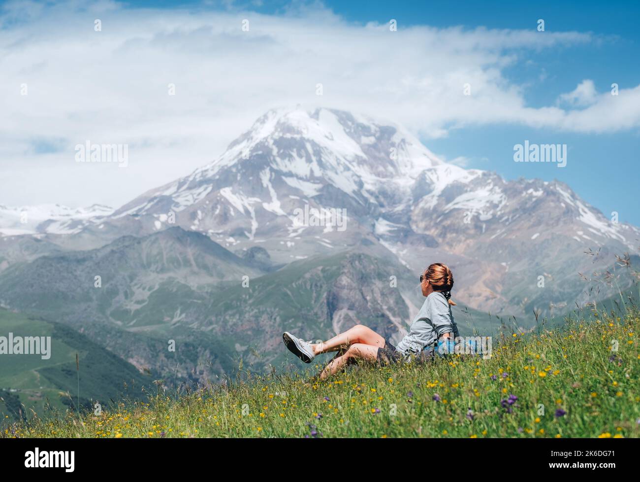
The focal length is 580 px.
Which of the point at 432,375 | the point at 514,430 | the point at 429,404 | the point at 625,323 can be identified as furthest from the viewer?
the point at 625,323

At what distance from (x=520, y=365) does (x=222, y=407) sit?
13.5 ft

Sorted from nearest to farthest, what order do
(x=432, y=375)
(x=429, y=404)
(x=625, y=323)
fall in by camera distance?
(x=429, y=404), (x=432, y=375), (x=625, y=323)

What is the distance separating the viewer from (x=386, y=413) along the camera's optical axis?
624cm

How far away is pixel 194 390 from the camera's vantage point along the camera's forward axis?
36.3 ft

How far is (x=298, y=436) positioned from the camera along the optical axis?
6.14m

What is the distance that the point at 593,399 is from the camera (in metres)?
5.60

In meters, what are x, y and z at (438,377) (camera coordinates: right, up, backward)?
(1.47, -1.68, -7.19)

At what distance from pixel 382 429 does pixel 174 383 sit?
5.55 meters

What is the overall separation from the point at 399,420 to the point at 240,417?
8.32ft

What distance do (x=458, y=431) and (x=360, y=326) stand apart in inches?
199

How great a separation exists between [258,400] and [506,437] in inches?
167

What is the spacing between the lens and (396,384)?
24.7 feet

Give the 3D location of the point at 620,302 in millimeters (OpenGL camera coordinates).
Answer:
(5578, -1138, -10828)

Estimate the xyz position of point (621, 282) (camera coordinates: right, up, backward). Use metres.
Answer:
(5.96, -0.81, -11.53)

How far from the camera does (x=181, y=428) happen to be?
7402mm

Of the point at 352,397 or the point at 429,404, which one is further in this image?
the point at 352,397

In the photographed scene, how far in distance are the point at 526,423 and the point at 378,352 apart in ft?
14.3

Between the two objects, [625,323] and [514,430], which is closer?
[514,430]

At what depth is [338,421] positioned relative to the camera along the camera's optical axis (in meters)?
6.42

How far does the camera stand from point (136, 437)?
279 inches

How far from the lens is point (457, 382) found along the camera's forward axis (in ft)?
22.2
